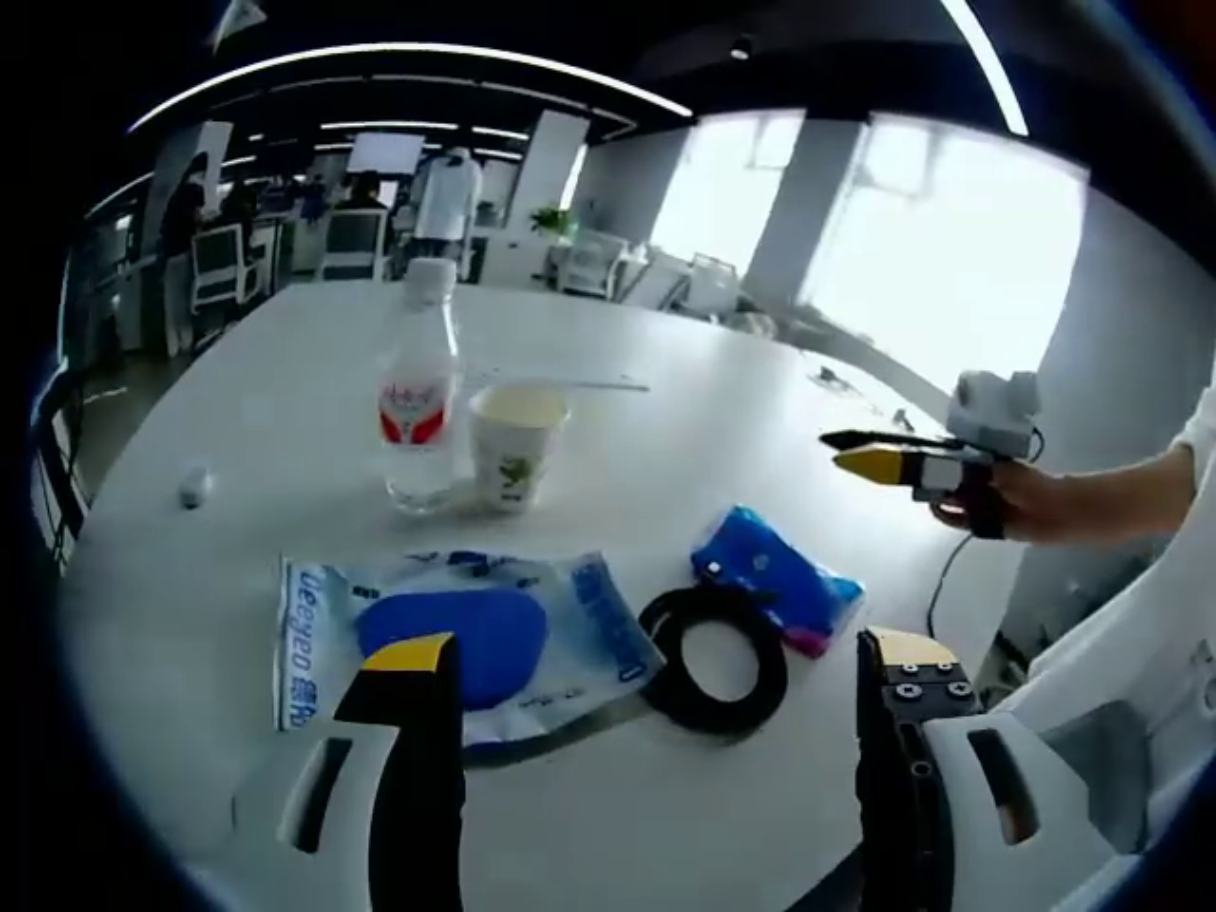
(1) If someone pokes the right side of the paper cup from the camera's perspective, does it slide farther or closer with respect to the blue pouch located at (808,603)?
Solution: farther
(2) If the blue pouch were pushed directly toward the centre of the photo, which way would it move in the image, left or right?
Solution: left
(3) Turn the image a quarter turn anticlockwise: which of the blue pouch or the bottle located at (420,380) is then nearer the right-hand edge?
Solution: the blue pouch
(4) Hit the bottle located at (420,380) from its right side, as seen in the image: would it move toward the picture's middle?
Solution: no
